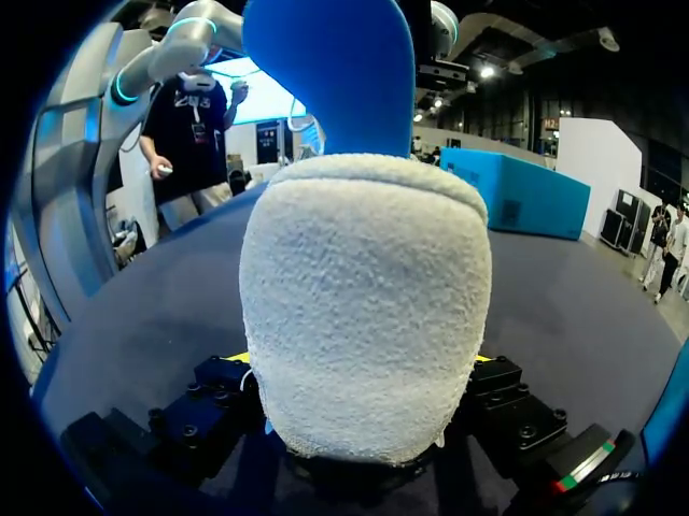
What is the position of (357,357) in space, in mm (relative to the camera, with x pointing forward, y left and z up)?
(46, 0, -20)

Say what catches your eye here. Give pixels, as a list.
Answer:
- insole [329, 66]
- sneaker [659, 296]

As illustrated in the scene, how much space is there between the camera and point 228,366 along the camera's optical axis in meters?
0.071

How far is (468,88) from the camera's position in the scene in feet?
15.683

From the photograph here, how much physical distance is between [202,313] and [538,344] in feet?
0.968

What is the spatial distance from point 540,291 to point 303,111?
198.2 centimetres

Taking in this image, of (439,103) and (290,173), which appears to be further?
(439,103)

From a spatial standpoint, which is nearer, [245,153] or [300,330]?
[300,330]

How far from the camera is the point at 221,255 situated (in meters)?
0.267

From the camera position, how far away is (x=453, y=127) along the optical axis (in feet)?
18.733

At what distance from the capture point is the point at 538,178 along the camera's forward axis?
0.305 metres

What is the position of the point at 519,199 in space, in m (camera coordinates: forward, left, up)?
(0.330, -0.294, 0.120)

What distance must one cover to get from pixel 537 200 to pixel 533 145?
22.495 ft

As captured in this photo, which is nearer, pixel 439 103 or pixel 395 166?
pixel 395 166

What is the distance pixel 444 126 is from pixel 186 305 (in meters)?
7.708

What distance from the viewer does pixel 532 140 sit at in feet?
14.014

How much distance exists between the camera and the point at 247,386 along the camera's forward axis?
0.210ft

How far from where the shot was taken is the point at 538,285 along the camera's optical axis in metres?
0.210
